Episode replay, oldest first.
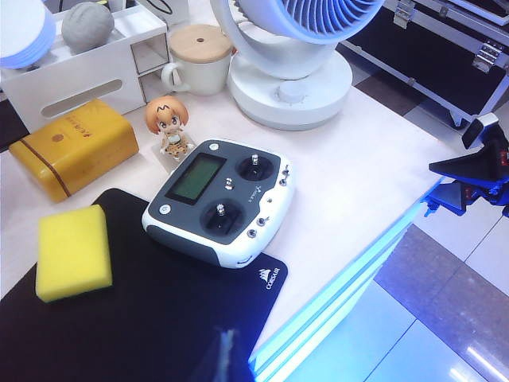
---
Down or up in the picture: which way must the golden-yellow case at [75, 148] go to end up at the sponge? down
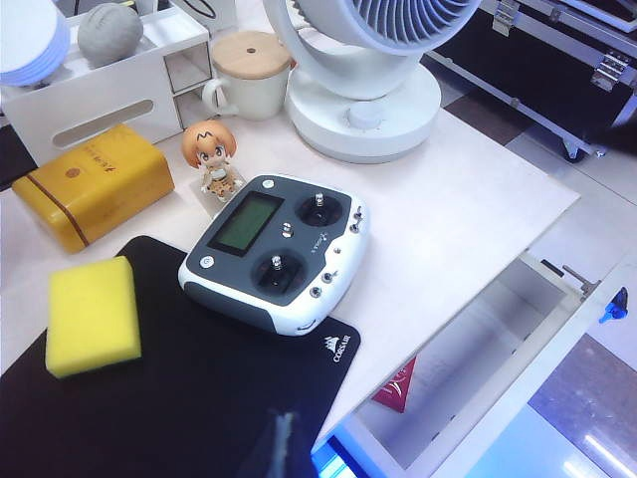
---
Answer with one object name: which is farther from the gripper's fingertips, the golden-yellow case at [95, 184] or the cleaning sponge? the golden-yellow case
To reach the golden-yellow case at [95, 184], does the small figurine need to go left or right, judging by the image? left
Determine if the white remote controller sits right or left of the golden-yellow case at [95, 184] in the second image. right
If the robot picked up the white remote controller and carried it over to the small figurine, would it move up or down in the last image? up
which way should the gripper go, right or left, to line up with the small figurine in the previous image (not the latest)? left
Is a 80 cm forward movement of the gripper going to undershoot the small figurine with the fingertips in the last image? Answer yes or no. no
